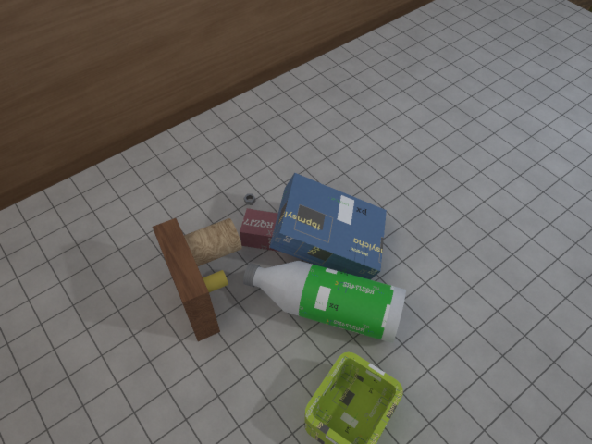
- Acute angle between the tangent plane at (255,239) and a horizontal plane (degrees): 89
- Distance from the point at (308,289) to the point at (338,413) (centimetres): 15.1
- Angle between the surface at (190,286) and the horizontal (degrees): 0
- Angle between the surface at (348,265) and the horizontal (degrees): 90
